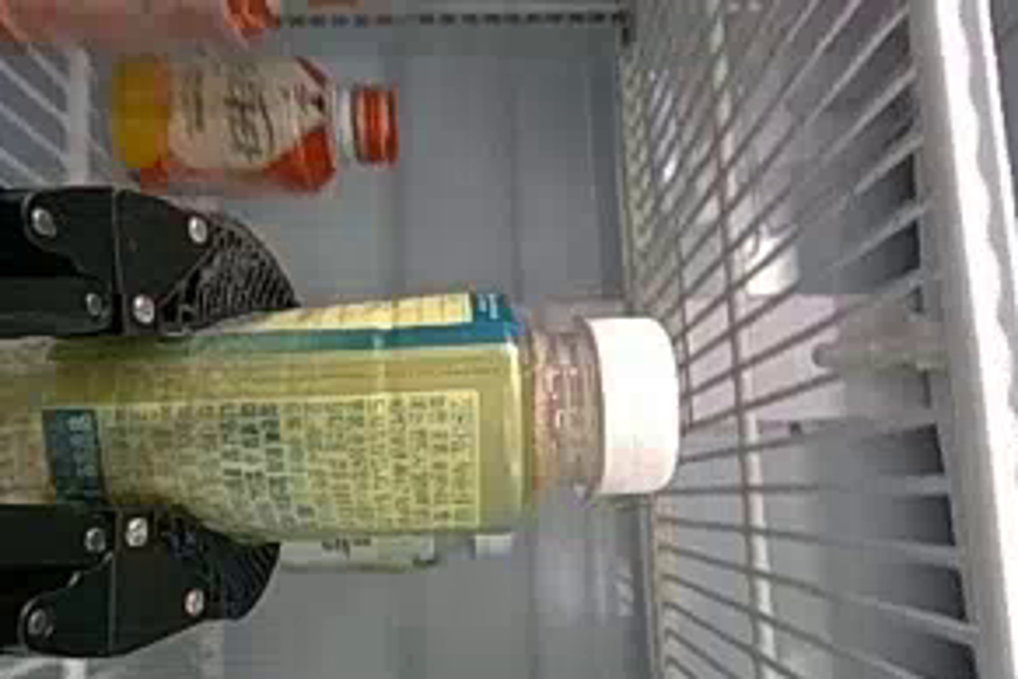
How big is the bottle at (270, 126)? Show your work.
Real size ≈ 12.7 cm
Opposite edges: (113, 126), (397, 126)
Size in the image = 397 - 113 = 284 px
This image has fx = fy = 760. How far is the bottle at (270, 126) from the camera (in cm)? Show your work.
Distance = focal length * real size / size in the image = 760 * 12.7 / 284 = 34.0 cm
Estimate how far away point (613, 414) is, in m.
0.159
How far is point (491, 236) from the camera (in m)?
0.512
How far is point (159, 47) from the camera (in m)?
0.263
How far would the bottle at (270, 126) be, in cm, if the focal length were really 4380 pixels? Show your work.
Distance = focal length * real size / size in the image = 4380 * 12.7 / 284 = 195.9 cm
